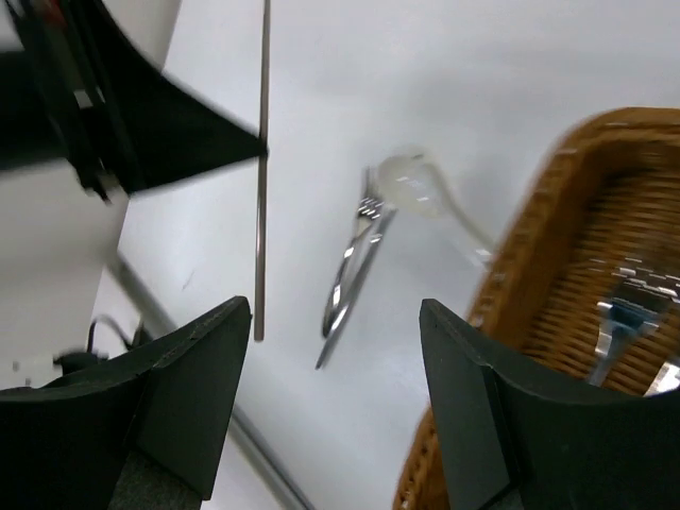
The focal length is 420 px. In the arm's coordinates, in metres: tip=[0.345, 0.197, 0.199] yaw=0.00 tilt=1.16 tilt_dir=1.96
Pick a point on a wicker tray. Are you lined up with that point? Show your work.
Wicker tray: at (606, 196)
Spot straight below the gripper: (480, 307)
Error right in the picture: about 0.060 m
Error up in the picture: about 0.064 m
Picture right, in the arm's axes = (cos(yaw), sin(yaw)) = (cos(0.00), sin(0.00)) = (1.000, 0.000)
Picture up, in the arm's axes = (-sin(yaw), cos(yaw)) = (0.000, 1.000)
Move = error right * picture right + error up * picture up = 0.060 * (1.000, 0.000) + 0.064 * (0.000, 1.000) = (0.060, 0.064) m
New position = tip + move = (0.345, 0.197) + (0.060, 0.064) = (0.405, 0.261) m
Distance to move = sqrt(0.060^2 + 0.064^2) = 0.088 m
Lined up (within 0.02 m)? 0.088 >= 0.02, so no
